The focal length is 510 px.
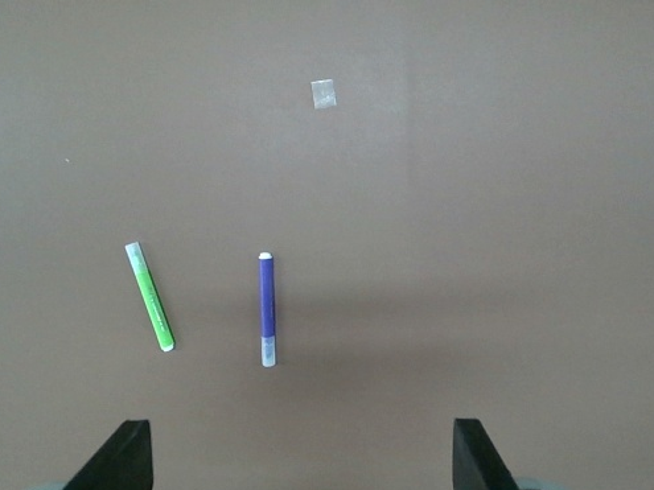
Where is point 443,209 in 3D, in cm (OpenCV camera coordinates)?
(12.9, -4.0, 56.6)

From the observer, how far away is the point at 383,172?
56.4cm

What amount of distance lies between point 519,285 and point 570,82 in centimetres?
22.7

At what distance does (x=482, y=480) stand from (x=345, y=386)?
1.634 feet

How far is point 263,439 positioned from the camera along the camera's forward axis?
2.033 feet

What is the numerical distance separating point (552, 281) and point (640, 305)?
0.338 feet

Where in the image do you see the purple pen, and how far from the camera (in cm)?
[266, 309], 59.2 cm

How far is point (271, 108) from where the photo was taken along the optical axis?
0.560 metres

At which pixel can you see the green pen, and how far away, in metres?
(151, 299), 0.592 metres

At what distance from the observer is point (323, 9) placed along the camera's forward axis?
0.541 meters

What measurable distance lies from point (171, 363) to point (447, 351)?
1.067ft

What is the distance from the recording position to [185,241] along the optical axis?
588 mm

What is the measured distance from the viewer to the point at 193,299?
23.54 inches

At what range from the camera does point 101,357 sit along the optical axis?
616 mm

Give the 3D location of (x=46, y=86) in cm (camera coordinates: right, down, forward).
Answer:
(-31.3, -17.7, 57.1)

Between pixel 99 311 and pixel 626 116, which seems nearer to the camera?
pixel 626 116

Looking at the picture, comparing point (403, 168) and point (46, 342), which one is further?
point (46, 342)

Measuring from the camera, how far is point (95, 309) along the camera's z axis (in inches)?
23.89
